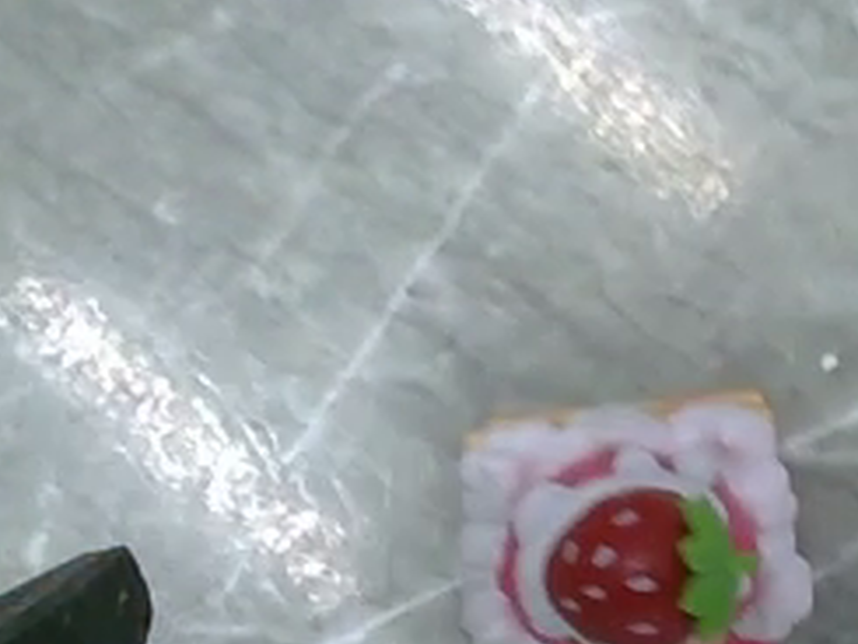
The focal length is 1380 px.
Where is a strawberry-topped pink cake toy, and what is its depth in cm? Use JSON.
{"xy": [632, 530], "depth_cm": 16.7}
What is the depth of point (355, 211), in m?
0.233
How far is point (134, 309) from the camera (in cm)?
23.6
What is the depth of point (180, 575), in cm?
24.0
